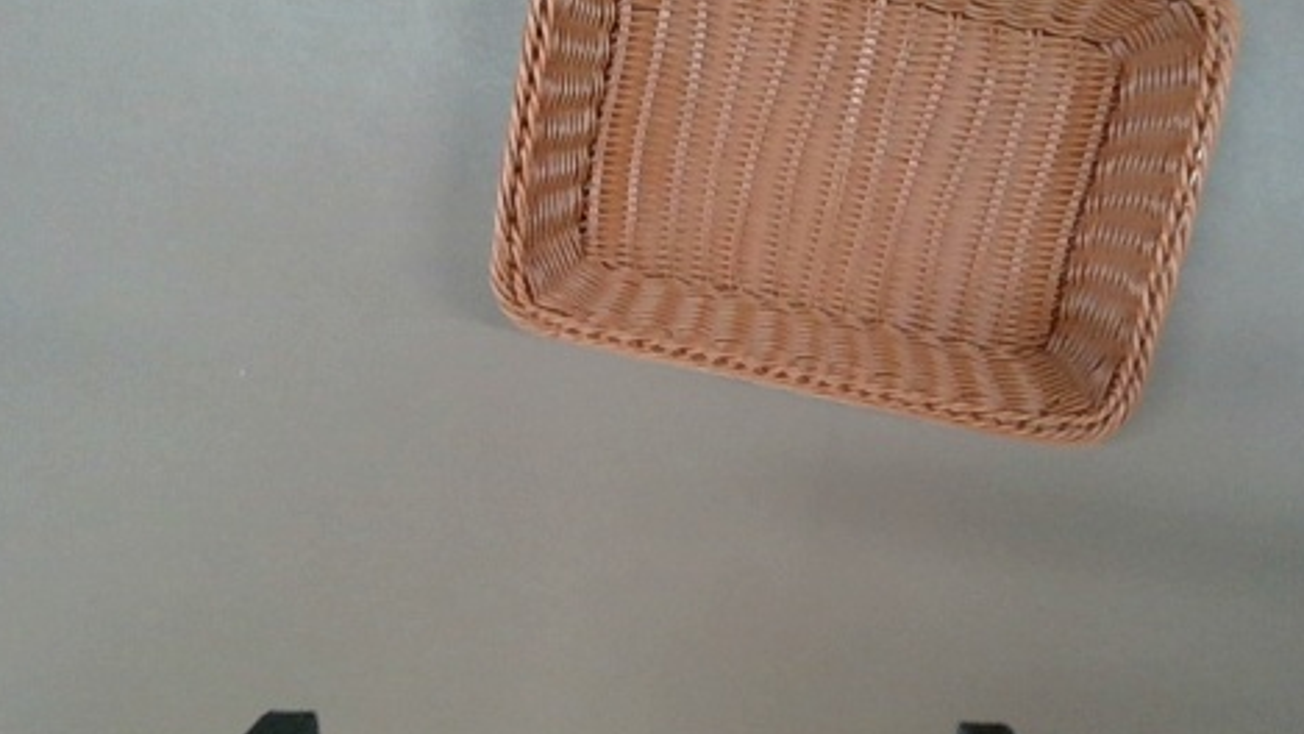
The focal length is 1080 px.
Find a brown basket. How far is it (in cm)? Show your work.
Pixel: (854, 145)
Endpoints: (519, 72), (1190, 218)
Apparent size = sqrt((1190 - 519)^2 + (218 - 72)^2) = 687 px
Physical size ≈ 34.4 cm
Depth = focal length * physical size / apparent size = 1080 * 34.4 / 687 = 54.1 cm
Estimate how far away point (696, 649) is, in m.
0.67
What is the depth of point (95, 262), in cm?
62.8
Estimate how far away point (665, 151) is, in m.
0.60
